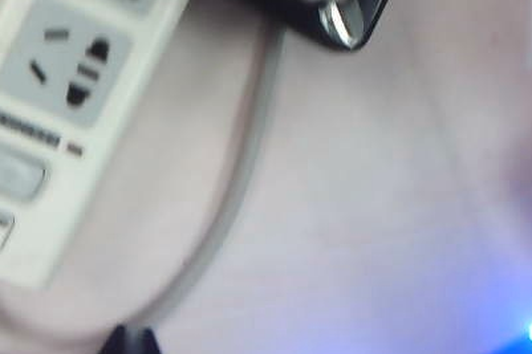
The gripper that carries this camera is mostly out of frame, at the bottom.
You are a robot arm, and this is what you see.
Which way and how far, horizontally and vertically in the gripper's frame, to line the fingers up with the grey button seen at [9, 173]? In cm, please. Left 5 centimetres / down 4 centimetres.
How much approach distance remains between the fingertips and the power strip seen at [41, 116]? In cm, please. 10 centimetres.
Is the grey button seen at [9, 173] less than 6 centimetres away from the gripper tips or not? Nope.
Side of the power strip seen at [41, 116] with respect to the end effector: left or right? Left.
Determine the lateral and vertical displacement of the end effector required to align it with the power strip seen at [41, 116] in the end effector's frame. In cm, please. Left 4 centimetres / down 2 centimetres.
